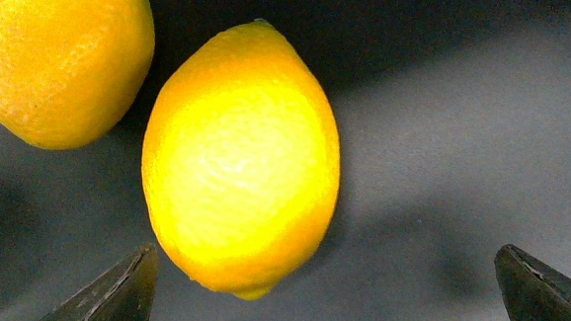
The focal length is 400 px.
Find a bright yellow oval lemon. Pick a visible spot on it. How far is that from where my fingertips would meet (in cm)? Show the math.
Where the fingertips would meet: at (322, 259), depth: about 10.0 cm
Bright yellow oval lemon: at (239, 157), depth: about 10.4 cm
Ahead = object depth - fingertip depth = 10.4 - 10.0 = 0.4 cm
Right of the fingertips: about -2.2 cm
Down from the fingertips: about -2.6 cm
Straight-line distance = sqrt(ahead^2 + right^2 + down^2) = sqrt(0.4^2 + (-2.2)^2 + (-2.6)^2) = 3.4 cm
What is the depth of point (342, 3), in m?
0.17
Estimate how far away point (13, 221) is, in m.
0.20
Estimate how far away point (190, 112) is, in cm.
10.8
